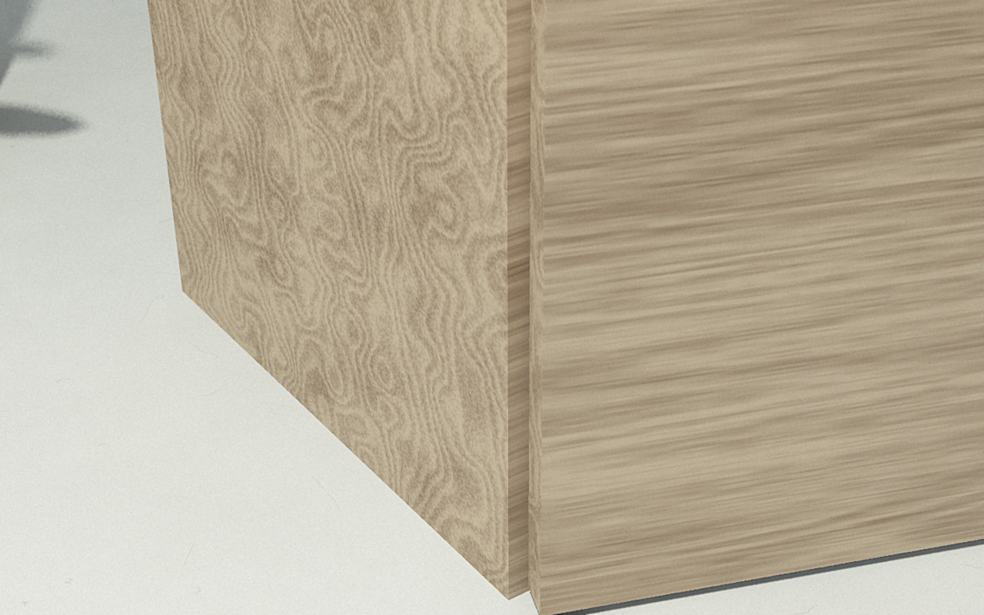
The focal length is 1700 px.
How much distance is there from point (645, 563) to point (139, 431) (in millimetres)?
190

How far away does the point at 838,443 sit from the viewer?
0.495 metres

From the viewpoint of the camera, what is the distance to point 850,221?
17.92 inches

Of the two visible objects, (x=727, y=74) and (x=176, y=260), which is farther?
(x=176, y=260)

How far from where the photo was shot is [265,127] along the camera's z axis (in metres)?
0.553

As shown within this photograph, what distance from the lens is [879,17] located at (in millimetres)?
425

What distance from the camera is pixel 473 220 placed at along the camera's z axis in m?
0.458

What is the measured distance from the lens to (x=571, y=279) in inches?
17.44

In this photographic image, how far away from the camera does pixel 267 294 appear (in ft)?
1.954

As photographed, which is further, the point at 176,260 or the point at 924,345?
the point at 176,260

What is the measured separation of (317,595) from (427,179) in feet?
0.440

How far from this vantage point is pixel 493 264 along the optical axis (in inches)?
17.97

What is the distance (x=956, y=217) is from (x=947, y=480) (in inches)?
3.65

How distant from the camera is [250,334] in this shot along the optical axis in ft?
2.037

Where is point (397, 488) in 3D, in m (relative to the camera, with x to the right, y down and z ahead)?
(-0.031, 0.059, 0.554)

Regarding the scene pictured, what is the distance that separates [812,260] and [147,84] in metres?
0.464

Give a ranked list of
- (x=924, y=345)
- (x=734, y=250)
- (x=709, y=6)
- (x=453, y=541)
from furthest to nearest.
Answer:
(x=453, y=541), (x=924, y=345), (x=734, y=250), (x=709, y=6)

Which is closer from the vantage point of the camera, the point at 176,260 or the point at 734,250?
the point at 734,250

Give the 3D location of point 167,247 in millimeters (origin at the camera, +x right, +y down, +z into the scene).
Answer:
(-133, -25, 697)

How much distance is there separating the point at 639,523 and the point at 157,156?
360 mm

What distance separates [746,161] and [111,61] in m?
0.501

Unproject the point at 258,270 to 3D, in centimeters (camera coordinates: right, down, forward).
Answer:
(-8.2, -1.3, 59.5)

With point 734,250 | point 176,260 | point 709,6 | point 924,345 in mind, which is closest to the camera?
point 709,6
